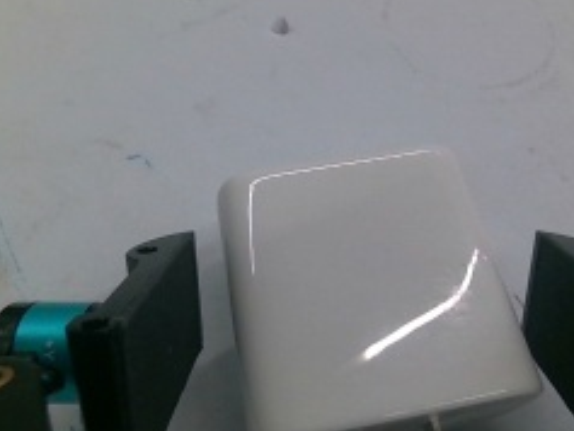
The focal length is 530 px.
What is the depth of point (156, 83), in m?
0.142
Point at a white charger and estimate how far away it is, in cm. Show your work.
Location: (383, 347)
Endpoints: (244, 366), (520, 328)
Apparent span = √((520 − 244)² + (366 − 328)²) = 279 px
Actual span ≈ 4.4 cm
Distance from the camera = focal length × actual span ÷ apparent span = 530 × 4.4 ÷ 279 = 8.4 cm
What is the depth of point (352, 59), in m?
0.147
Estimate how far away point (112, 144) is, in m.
0.133
